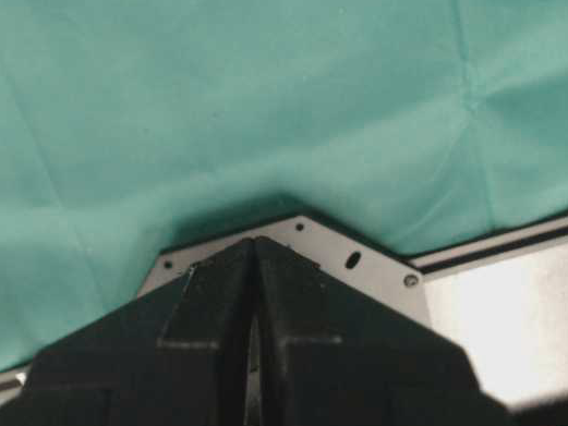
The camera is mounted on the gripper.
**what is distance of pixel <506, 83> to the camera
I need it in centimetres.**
About 39.0 centimetres

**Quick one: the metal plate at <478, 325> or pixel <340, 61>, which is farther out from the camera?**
The metal plate at <478, 325>

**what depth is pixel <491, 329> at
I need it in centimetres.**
About 47.5 centimetres

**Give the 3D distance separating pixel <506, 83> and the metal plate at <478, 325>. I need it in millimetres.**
About 166 millimetres

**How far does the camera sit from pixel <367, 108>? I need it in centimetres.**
About 38.5 centimetres

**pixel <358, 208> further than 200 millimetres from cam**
Yes

